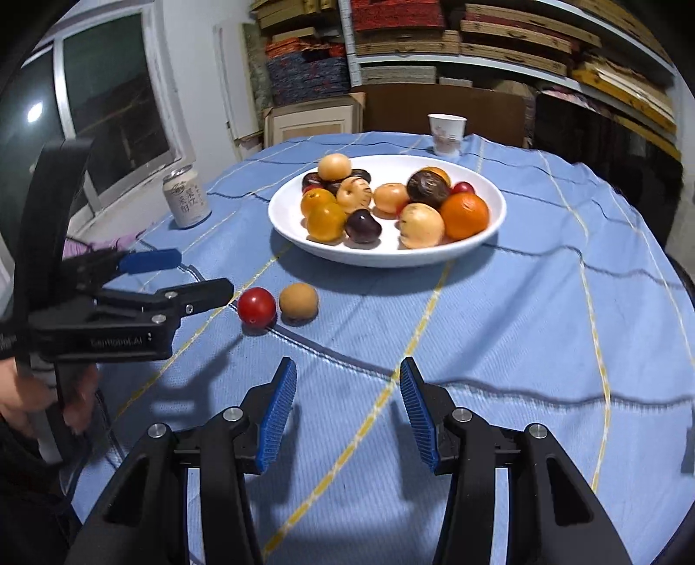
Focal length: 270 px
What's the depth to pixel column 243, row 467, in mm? 61 mm
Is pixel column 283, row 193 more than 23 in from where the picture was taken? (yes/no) no
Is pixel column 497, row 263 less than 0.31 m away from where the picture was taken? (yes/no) yes
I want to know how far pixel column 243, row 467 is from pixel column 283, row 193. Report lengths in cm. 29.8 cm
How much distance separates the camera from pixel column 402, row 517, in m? 0.095 m
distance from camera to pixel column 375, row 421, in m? 0.138 m
